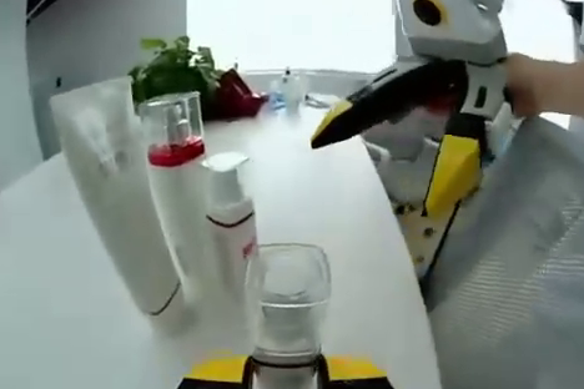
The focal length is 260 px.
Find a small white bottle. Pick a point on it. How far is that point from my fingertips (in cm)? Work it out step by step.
Where the fingertips would meet: at (272, 336), depth: about 12.4 cm
Small white bottle: at (228, 206), depth: about 16.8 cm
Ahead = object depth - fingertip depth = 16.8 - 12.4 = 4.4 cm
Right of the fingertips: about -2.9 cm
Down from the fingertips: about -6.8 cm
Total distance = sqrt(ahead^2 + right^2 + down^2) = sqrt(4.4^2 + (-2.9)^2 + (-6.8)^2) = 8.6 cm
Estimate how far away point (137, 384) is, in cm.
15.4
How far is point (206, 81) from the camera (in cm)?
71.5
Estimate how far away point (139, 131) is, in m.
0.14
